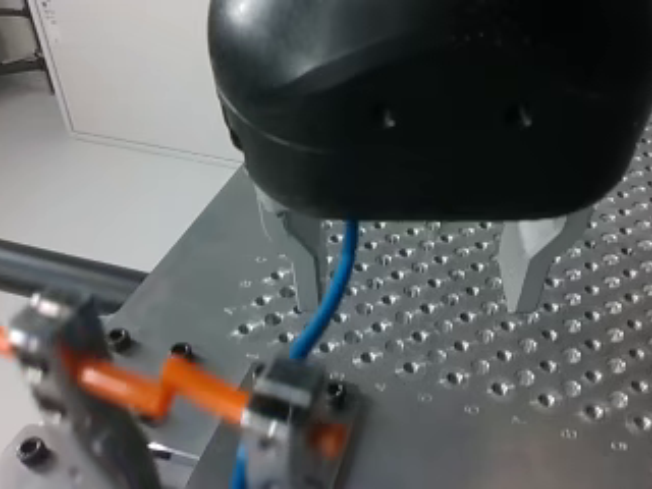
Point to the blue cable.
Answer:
(333, 284)

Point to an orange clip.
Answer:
(190, 386)

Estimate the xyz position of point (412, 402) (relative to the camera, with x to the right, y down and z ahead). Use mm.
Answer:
(37, 68, 264)

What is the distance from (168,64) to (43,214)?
46.0 cm

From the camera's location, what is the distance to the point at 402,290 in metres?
0.319

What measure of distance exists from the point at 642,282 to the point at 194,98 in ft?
4.580

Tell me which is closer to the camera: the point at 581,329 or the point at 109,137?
the point at 581,329

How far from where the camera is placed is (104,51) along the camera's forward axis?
1.572 m

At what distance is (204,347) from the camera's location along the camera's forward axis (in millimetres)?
289

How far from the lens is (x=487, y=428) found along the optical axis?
253 millimetres

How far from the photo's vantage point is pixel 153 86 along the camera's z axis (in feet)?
5.217

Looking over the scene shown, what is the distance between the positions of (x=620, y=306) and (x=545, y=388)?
0.075m

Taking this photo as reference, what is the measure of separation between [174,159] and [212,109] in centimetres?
19.9

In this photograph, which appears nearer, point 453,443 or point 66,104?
point 453,443

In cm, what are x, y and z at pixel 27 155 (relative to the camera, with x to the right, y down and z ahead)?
(-78.2, -23.2, 170.0)

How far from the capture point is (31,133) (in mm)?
1789

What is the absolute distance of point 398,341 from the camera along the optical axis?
0.292 metres

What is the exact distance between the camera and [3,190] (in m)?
1.578

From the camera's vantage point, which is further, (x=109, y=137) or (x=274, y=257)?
(x=109, y=137)
